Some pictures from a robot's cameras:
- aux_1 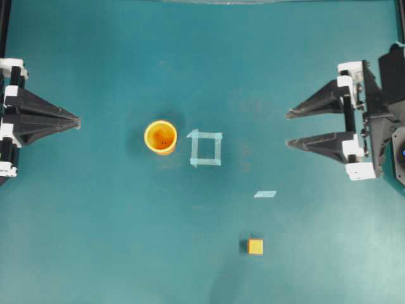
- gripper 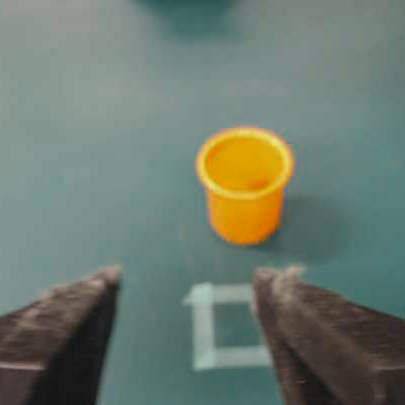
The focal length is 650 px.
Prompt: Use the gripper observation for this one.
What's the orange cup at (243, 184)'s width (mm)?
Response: About 56 millimeters across.

